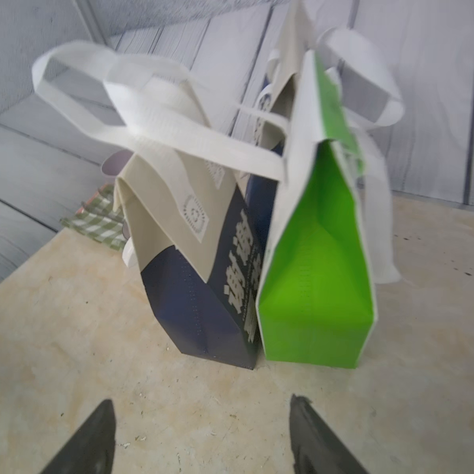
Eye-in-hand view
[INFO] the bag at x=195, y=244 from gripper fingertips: 112 mm.
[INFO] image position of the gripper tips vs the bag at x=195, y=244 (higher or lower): Lower.
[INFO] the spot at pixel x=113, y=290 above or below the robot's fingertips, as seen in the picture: Above.
